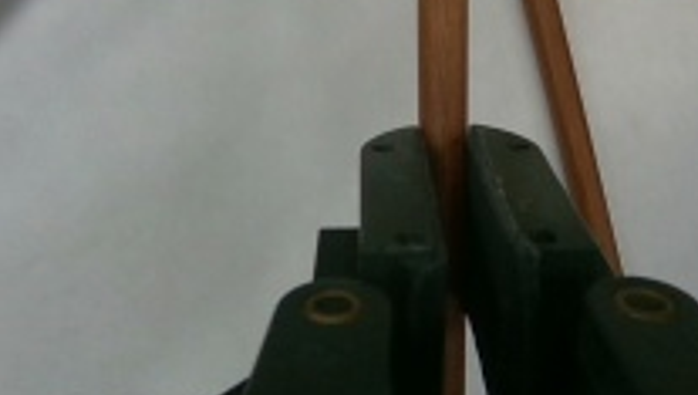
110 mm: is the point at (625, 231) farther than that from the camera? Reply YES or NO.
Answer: YES
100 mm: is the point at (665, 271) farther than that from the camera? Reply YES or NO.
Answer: YES
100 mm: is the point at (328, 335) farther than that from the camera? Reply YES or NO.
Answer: NO
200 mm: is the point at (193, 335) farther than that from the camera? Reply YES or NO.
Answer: NO
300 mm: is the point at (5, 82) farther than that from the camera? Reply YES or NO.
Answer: NO
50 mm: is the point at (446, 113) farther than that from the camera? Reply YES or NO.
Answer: YES
